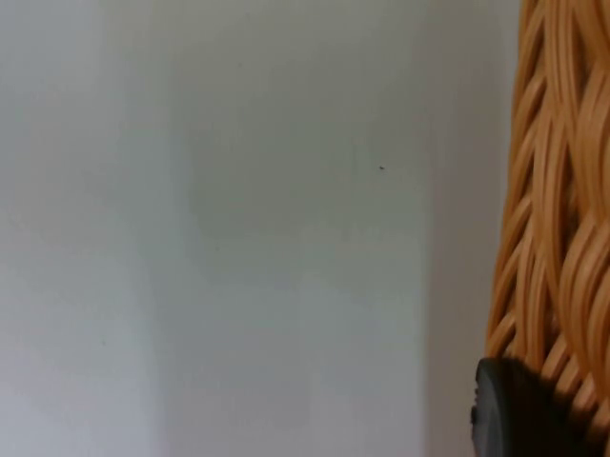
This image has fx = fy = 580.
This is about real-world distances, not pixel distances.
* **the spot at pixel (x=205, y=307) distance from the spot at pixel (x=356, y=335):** 2.2 inches
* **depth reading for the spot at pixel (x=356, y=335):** 8.0 inches
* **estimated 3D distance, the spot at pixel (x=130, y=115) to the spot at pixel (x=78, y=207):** 1.2 inches
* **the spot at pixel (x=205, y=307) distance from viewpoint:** 7.2 inches
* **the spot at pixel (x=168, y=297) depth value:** 7.0 inches
